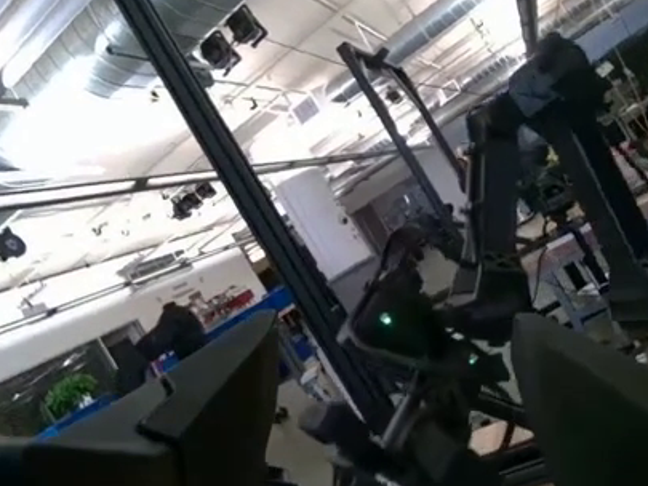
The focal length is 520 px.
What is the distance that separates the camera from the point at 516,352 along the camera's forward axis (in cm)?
10.3

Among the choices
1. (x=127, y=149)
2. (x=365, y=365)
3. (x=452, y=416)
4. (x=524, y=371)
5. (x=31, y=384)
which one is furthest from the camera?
(x=31, y=384)

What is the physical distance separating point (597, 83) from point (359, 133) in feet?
15.233

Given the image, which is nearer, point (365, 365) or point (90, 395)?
point (365, 365)

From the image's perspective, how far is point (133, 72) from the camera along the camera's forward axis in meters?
2.988

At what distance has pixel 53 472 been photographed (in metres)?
0.038

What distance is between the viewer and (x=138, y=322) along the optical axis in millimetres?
5015

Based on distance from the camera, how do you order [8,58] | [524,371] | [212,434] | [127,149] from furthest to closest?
[127,149] → [8,58] → [524,371] → [212,434]

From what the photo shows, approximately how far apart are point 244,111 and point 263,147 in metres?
0.381

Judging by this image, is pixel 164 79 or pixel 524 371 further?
pixel 164 79

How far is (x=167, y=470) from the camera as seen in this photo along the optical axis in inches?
2.21

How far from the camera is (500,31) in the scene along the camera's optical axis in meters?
4.755

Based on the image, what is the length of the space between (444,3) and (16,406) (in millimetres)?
5159

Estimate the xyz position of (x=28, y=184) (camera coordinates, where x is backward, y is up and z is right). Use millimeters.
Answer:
(-3421, 373, -1891)

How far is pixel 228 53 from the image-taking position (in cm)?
365.2

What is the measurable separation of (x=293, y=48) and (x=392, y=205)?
1642mm

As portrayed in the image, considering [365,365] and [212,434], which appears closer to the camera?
[212,434]

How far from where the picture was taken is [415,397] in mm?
433

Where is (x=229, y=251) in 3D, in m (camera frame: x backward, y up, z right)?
(-5.266, -0.089, -0.936)

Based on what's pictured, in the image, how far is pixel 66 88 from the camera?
9.395 feet

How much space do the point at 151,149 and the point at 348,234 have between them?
6.110 feet

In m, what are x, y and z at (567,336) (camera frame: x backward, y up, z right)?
(-0.090, -0.017, 0.044)

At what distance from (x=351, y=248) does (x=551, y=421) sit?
4.746 m
